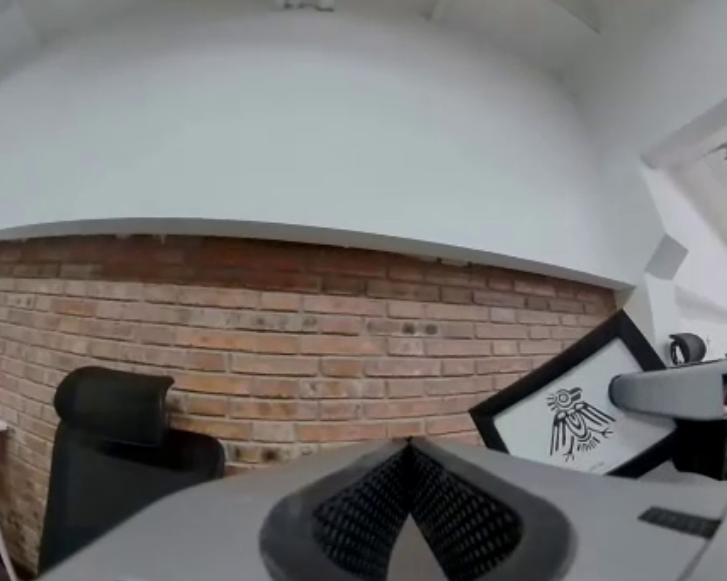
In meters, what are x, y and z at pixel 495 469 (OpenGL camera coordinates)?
(0.038, -0.054, -0.060)

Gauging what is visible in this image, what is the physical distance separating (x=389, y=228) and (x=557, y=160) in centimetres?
101.2

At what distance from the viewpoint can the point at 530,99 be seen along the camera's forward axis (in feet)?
3.565

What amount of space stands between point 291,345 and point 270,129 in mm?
659

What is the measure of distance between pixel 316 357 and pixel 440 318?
15.77 inches

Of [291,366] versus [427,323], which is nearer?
[291,366]

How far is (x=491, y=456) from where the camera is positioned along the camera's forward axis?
0.237 ft

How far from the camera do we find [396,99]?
863 mm

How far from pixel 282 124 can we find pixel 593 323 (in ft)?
4.875

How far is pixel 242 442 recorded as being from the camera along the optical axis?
61.1 centimetres

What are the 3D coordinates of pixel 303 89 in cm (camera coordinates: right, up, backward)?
(-23.8, 72.2, -80.8)

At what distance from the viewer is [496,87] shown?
3.420 ft

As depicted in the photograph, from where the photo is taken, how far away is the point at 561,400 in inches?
5.49

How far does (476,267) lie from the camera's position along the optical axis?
2.838 feet

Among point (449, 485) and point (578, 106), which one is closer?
point (449, 485)

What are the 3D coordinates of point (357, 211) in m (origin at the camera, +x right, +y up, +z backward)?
(-0.019, 0.217, -0.696)

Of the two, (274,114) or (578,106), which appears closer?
(274,114)

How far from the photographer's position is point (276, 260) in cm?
76.8

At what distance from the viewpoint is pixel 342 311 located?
753 mm

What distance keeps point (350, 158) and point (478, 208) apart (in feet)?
1.425

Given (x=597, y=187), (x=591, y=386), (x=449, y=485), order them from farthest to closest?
(x=597, y=187) > (x=591, y=386) > (x=449, y=485)

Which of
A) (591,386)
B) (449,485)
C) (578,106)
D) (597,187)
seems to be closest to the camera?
(449,485)

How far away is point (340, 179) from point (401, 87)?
0.572 metres
